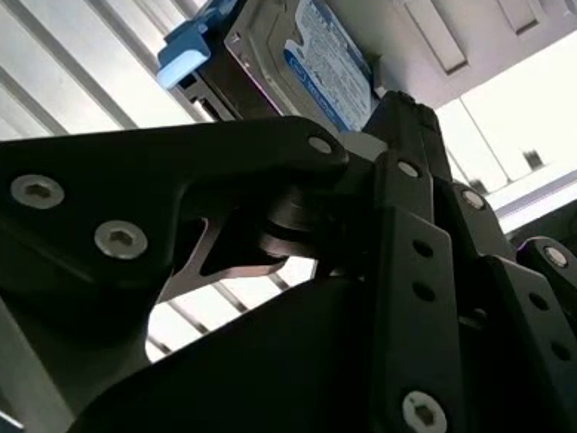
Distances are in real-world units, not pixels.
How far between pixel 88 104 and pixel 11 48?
0.167 ft

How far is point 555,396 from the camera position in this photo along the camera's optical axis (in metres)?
0.072

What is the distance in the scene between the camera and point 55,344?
0.078 meters

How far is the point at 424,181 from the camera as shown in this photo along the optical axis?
0.380ft

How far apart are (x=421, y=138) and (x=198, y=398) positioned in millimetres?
92

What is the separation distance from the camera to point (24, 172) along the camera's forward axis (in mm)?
82

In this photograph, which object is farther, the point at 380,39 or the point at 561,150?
the point at 561,150

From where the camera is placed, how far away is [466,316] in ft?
0.313

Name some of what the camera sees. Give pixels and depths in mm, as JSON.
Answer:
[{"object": "disk", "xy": [319, 60], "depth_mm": 239}]

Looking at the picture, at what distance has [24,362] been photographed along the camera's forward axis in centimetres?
7.8

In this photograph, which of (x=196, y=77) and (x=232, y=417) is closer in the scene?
(x=232, y=417)

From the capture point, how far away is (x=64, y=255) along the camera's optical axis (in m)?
0.074

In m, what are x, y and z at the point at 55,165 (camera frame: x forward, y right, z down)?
(0.085, -0.032, -0.007)

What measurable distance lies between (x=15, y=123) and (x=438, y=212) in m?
0.331

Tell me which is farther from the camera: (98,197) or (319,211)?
(319,211)

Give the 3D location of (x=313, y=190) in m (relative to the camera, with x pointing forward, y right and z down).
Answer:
(0.110, 0.005, -0.005)

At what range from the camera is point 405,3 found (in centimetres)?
29.5

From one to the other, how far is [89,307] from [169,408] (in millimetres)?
18
